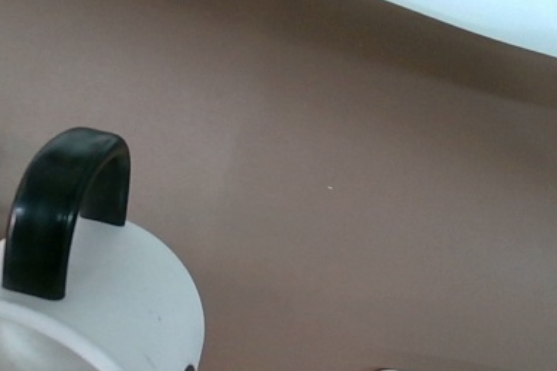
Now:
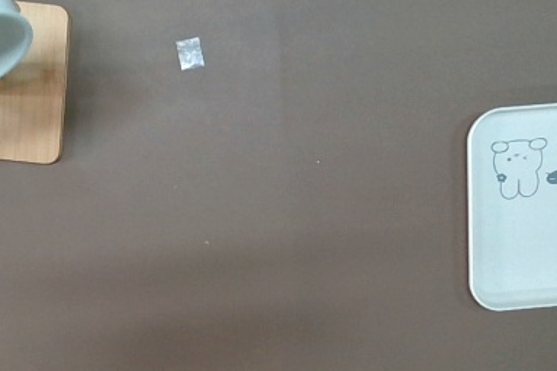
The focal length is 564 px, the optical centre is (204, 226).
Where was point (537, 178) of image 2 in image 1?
out of view
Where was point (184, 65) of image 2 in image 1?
hidden
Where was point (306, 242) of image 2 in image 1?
out of view
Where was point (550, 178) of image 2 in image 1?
out of view
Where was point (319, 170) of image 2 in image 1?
out of view
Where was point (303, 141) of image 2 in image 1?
[205, 354]
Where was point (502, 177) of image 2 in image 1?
out of view
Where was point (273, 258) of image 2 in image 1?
out of view
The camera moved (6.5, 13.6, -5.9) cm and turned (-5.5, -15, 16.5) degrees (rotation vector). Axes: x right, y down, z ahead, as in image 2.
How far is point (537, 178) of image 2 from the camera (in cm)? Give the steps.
Match in image 1: out of view, so can't triangulate
Depth by eye ≈ 59.6 cm
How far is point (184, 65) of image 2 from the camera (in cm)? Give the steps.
Match in image 1: hidden, so can't triangulate
Depth by eye ≈ 57.8 cm
